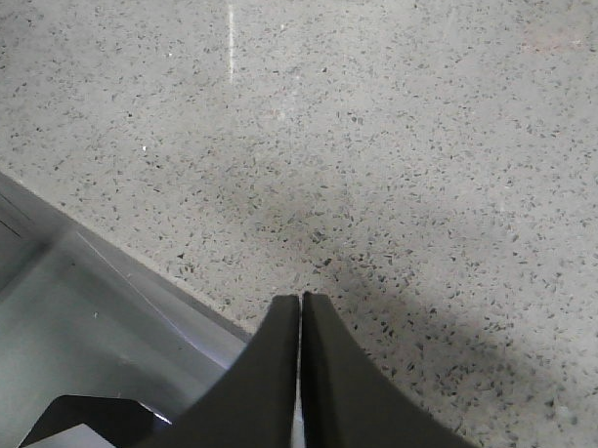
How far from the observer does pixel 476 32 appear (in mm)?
274

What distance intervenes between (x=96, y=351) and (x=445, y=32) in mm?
942

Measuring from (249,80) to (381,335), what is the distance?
15.5cm

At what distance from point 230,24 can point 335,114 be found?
0.306ft

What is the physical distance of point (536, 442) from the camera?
175 mm

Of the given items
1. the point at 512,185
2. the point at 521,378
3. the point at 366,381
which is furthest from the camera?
the point at 512,185

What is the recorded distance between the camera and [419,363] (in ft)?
0.622

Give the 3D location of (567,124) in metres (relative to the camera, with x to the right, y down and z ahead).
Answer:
(0.133, -0.050, 0.240)

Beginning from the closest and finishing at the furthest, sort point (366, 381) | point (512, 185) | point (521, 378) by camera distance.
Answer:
point (366, 381)
point (521, 378)
point (512, 185)

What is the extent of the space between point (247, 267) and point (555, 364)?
0.421ft

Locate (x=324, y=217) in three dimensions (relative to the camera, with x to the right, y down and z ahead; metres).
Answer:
(0.012, -0.003, 0.223)

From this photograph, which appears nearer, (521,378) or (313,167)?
(521,378)

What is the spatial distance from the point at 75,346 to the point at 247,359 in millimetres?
1040

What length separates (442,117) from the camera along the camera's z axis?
0.247 m

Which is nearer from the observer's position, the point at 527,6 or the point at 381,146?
the point at 381,146

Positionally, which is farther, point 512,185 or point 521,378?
point 512,185

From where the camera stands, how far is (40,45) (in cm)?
28.6

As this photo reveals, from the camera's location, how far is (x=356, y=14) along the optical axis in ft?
0.939

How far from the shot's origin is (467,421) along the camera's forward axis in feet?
0.589

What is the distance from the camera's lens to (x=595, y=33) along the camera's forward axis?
0.268 meters

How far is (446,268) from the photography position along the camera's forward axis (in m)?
0.207

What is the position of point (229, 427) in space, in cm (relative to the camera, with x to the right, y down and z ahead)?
(-0.9, 2.6, 6.3)

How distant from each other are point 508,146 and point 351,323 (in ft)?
0.390
